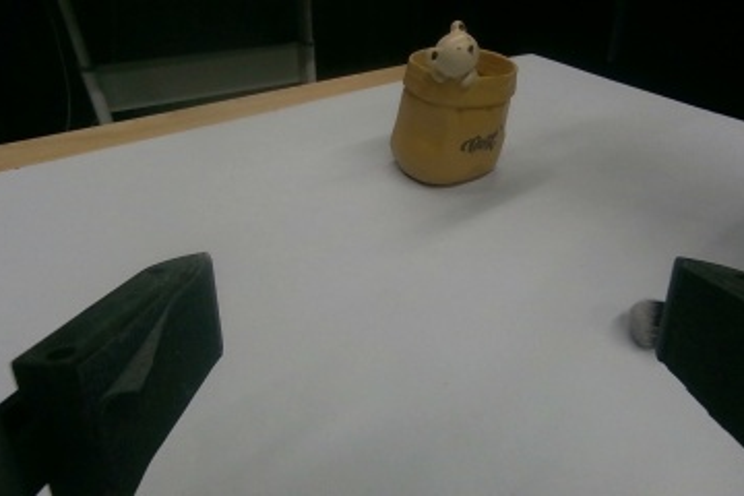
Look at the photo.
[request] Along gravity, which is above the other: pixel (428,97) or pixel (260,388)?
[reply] Pixel (428,97) is higher.
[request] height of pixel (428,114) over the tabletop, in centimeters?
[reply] It's 5.2 centimetres up.
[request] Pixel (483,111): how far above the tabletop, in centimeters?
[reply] It's 5.6 centimetres up.
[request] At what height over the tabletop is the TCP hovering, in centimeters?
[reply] The tips are 9.3 centimetres up.
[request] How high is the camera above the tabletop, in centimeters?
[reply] It's 16.8 centimetres up.
